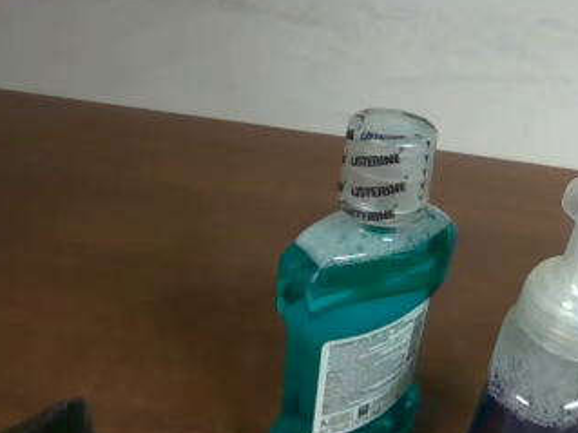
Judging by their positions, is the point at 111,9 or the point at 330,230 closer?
the point at 330,230

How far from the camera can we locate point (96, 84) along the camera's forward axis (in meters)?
0.651

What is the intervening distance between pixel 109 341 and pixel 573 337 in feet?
0.850

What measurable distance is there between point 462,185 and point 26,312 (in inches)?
14.51

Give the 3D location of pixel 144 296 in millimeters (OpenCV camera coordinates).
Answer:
(-88, 50, 388)

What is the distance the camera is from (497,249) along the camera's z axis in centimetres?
45.0

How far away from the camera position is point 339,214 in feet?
0.703

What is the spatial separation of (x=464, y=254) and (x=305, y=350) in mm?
259

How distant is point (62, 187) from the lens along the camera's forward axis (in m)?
0.500

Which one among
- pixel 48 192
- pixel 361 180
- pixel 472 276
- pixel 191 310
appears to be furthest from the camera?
pixel 48 192

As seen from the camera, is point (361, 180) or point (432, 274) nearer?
point (361, 180)

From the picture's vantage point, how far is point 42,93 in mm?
668

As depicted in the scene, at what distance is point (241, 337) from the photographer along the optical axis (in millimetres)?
357

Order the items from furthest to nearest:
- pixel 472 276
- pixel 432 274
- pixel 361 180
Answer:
pixel 472 276 → pixel 432 274 → pixel 361 180

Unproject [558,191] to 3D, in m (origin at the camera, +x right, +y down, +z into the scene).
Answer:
(0.265, -0.025, 0.545)

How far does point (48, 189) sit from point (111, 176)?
1.91 inches

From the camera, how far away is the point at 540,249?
0.452 metres

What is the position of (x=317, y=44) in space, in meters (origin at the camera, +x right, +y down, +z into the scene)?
(0.030, -0.169, 0.582)

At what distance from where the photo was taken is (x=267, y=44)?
59.3cm

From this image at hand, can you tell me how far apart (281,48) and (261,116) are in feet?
0.253

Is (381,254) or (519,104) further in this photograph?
(519,104)

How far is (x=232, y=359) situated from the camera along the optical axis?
0.340 m

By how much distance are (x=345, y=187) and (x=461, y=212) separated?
12.52 inches
